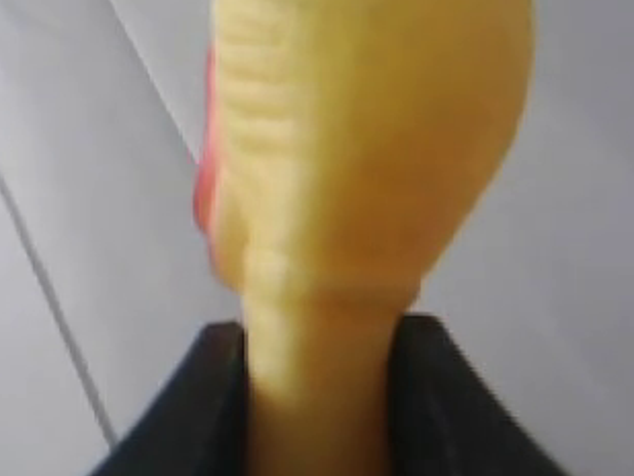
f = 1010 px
does point <345, 286> sit further than 20 cm away from the lens
(Y/N)

N

Which is the closer of the two, point <540, 253> or point <382, 72>? Reply in plain English.

The nearer one is point <382, 72>.

Point <337, 374>: more than 6.6 cm from the lens or not? (Y/N)

Y

